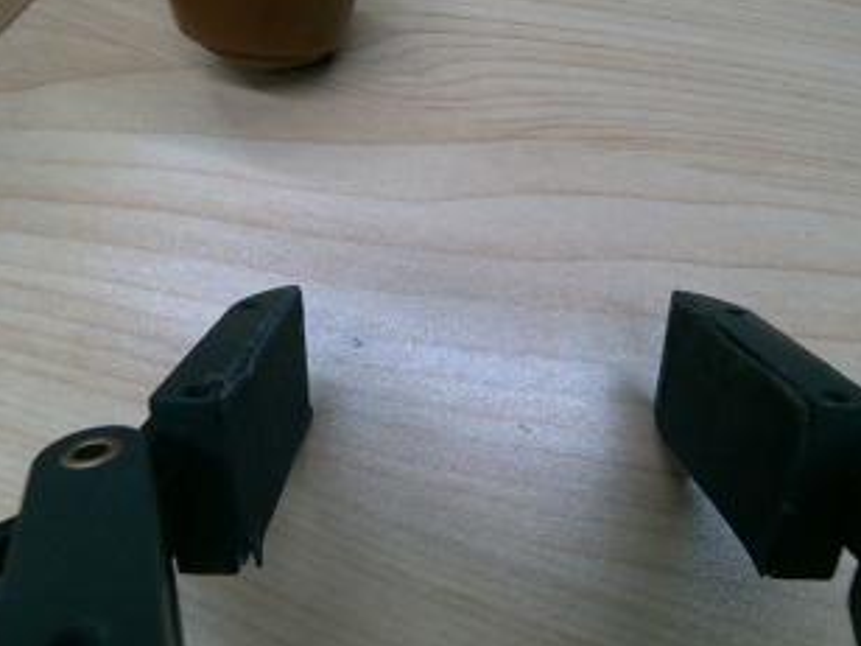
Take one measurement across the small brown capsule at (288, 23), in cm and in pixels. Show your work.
True size ≈ 3.6 cm
Edge pixels: (177, 23), (348, 23)
Size in the image = 348 - 177 = 171 px
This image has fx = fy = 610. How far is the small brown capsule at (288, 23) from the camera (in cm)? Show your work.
Depth = focal length * true size / size in the image = 610 * 3.6 / 171 = 12.8 cm
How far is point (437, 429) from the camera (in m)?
0.105
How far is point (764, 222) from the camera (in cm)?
12.7
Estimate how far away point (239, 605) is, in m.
0.091
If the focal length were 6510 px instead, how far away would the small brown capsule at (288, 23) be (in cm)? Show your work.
Depth = focal length * true size / size in the image = 6510 * 3.6 / 171 = 137.1 cm
